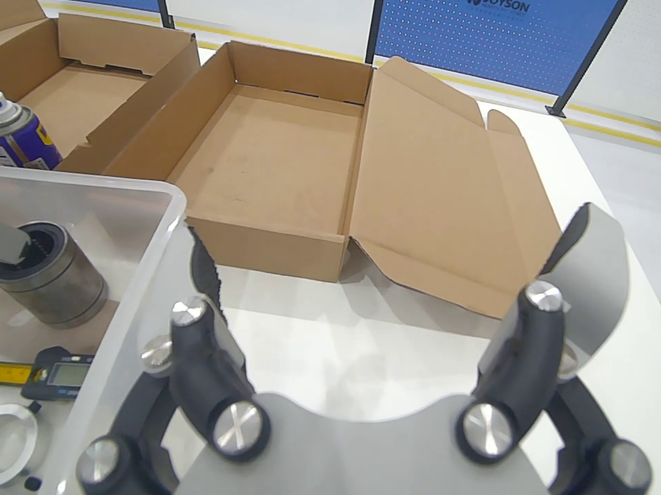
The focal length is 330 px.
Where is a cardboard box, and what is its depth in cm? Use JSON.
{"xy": [292, 155], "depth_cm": 41.6}
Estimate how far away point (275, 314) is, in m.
0.28
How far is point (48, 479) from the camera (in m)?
0.12
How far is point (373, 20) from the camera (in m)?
2.17
